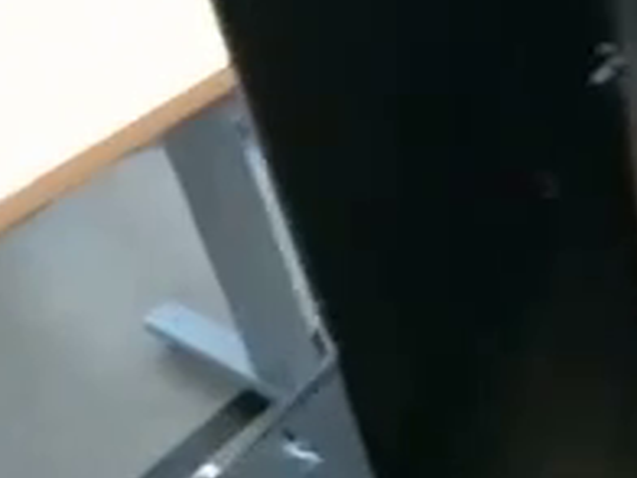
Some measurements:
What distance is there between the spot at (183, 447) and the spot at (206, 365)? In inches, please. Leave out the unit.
7.3
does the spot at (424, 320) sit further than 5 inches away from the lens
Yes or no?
no
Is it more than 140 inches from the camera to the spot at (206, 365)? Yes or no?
no
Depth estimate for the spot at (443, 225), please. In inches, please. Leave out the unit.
2.5
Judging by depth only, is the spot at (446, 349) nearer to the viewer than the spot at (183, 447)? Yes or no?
yes
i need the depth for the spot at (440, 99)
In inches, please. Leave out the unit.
2.4
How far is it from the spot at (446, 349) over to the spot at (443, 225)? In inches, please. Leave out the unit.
0.4
